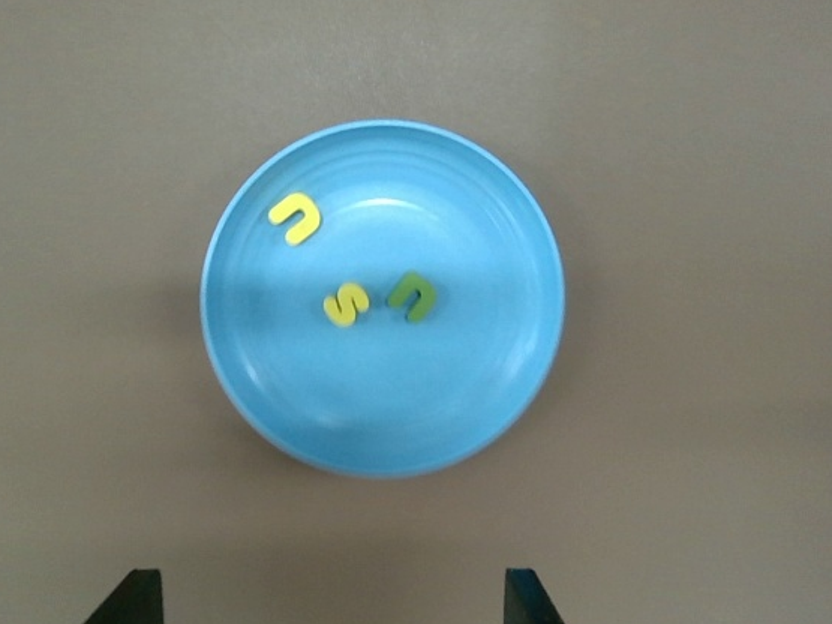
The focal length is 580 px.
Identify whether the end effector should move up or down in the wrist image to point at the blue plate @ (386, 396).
Up.
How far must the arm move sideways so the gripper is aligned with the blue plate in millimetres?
18mm right.
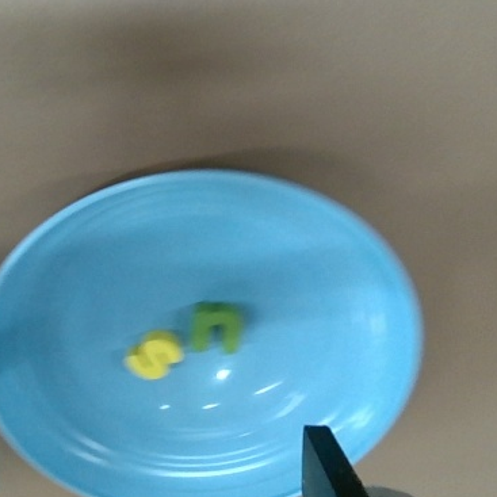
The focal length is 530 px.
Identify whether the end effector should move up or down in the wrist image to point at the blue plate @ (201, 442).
Down.
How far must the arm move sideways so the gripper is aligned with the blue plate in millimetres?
20mm right.
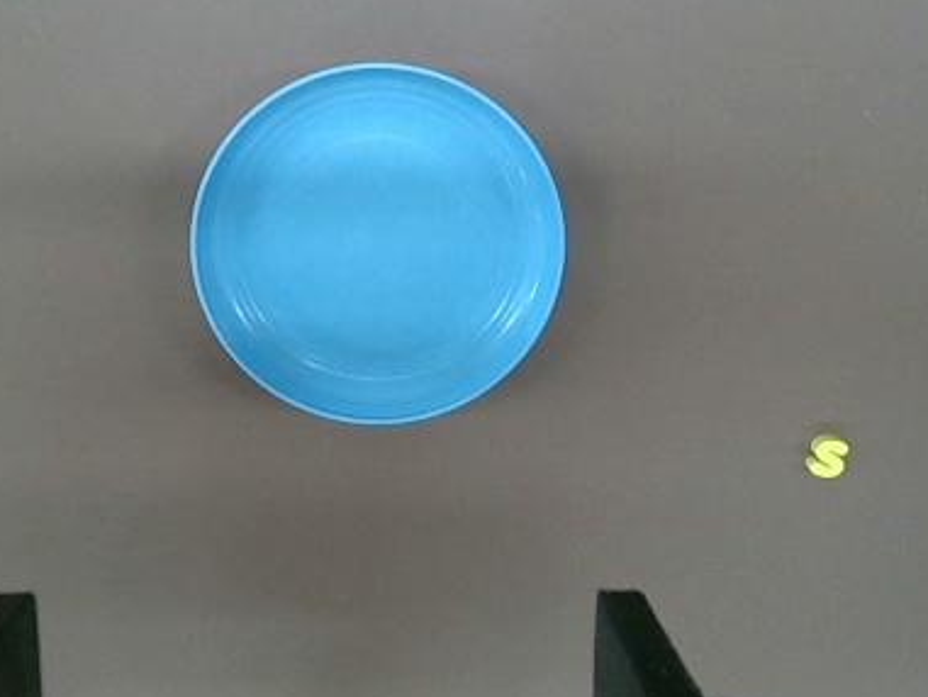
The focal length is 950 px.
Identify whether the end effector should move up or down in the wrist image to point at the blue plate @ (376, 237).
Up.
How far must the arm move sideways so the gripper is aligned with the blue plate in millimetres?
8mm right.
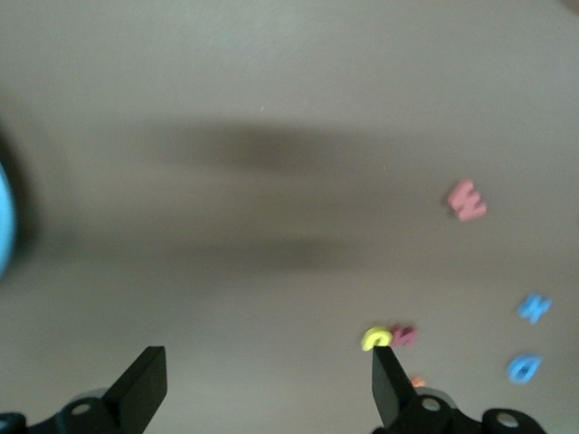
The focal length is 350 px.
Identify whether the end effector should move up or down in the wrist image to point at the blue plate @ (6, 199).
Up.
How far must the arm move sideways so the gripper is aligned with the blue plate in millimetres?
182mm left.
